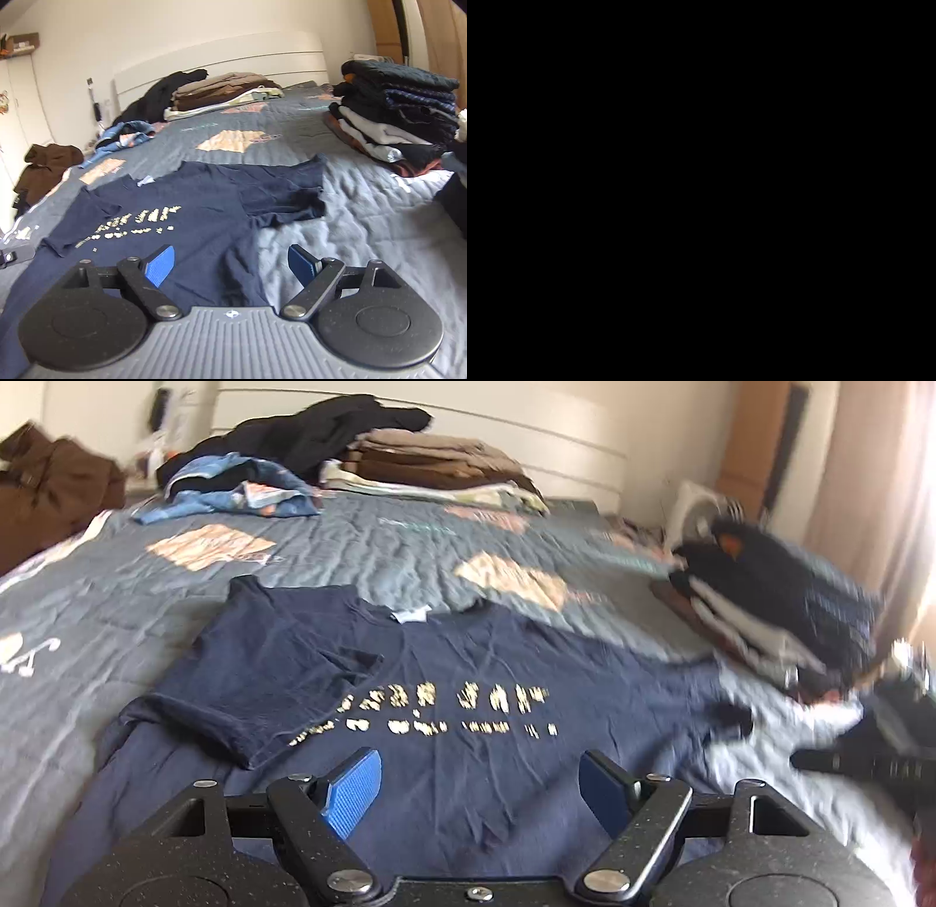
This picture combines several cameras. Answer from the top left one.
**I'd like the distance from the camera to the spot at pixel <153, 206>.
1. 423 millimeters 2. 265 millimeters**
1. 423 millimeters

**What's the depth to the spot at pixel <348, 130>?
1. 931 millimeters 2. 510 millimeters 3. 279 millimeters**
2. 510 millimeters

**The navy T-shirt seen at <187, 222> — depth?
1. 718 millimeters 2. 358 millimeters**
2. 358 millimeters

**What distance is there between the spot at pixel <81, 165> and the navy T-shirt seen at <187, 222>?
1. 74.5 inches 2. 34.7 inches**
2. 34.7 inches

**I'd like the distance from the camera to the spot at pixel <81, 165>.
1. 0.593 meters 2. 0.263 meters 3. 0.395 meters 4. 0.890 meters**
4. 0.890 meters

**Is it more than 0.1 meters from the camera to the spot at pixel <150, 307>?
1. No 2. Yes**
1. No

